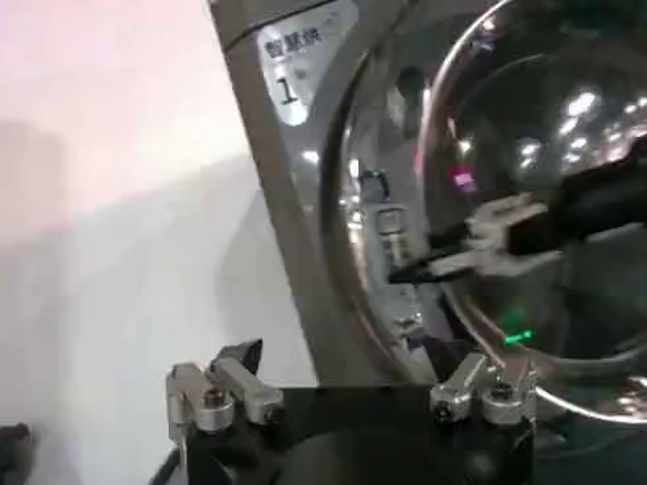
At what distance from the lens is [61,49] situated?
55.0 cm

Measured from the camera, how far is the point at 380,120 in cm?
48.5

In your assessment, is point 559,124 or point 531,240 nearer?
point 531,240

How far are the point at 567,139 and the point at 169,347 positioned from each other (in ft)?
1.742

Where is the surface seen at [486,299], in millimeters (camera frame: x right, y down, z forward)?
(176, 62, 467)

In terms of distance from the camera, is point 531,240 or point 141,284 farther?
point 141,284

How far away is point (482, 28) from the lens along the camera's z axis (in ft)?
1.539

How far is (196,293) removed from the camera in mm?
529

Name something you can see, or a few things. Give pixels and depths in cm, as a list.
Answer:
- door [563, 158]: 50.0 cm

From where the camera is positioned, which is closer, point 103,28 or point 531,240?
point 531,240

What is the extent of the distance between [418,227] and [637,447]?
33.6 centimetres

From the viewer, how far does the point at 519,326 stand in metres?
0.473

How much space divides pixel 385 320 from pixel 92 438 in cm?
37.8

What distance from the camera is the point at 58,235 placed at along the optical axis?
0.537 m

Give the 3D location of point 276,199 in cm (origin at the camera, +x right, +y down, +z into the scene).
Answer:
(-5.7, -5.1, 52.1)

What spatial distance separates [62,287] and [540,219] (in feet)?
1.740

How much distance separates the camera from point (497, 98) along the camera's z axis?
0.509 meters

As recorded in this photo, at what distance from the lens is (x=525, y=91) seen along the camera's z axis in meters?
0.507
